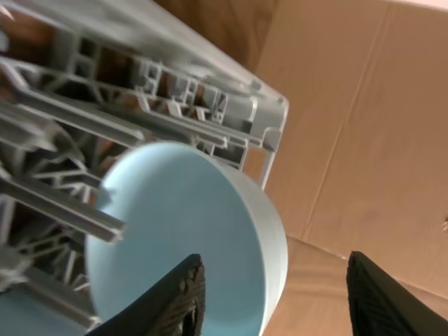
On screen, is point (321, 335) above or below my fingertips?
Below
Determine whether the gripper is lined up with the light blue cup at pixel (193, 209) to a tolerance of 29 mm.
No
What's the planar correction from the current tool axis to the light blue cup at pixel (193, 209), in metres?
left: 0.049 / down: 0.035
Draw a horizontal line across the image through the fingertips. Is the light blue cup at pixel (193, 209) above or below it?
Above
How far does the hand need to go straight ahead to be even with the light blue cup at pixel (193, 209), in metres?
0.094
